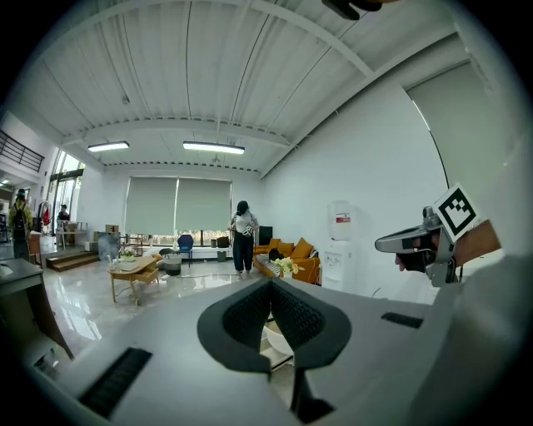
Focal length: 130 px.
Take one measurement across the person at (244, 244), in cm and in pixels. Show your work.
Physical span ≈ 124.8 cm
Endpoints: (244, 200), (244, 269)
Span in the image = 269 - 200 = 69 px
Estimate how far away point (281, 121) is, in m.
1.942
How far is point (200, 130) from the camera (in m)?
1.765
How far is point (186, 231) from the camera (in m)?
3.397
